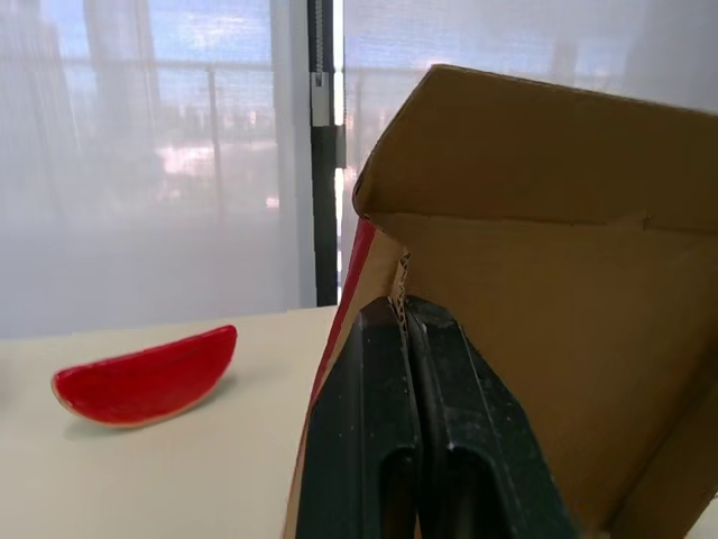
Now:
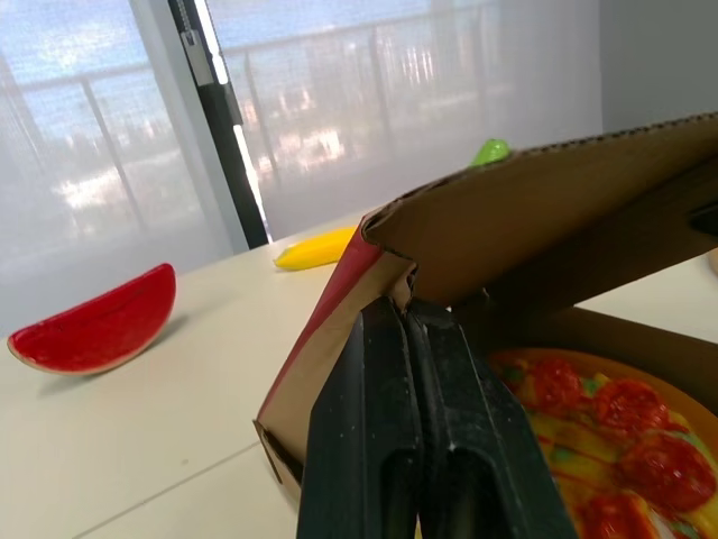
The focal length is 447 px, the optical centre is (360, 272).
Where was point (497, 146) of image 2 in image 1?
hidden
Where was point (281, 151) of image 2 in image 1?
hidden
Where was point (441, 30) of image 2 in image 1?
hidden
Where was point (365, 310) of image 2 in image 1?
on the gripper
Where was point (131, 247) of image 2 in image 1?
[205, 249]
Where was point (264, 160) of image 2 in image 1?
hidden
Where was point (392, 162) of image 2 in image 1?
hidden
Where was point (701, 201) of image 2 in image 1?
out of view
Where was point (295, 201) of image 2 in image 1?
hidden
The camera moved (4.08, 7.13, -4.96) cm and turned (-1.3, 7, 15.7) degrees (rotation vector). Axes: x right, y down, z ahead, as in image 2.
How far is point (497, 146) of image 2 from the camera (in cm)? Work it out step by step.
In image 1: hidden, so can't triangulate
Depth ~ 59.2 cm
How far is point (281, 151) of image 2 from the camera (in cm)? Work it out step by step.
In image 1: hidden, so can't triangulate
Depth ~ 83.2 cm
